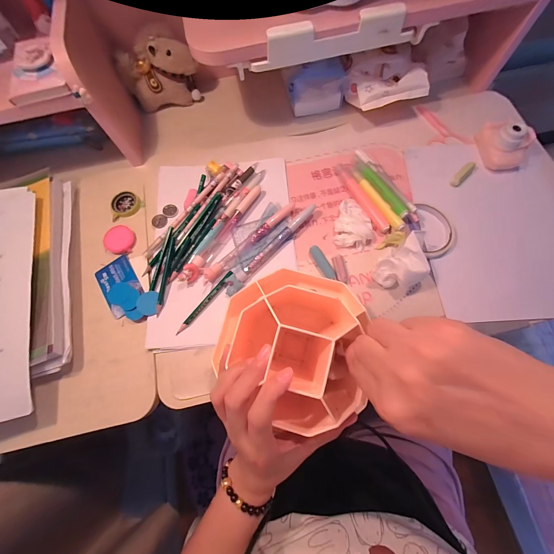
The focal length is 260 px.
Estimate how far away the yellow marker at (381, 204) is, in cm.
39.3
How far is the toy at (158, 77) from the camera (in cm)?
45.1
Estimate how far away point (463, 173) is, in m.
0.398
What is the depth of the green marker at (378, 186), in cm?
39.8
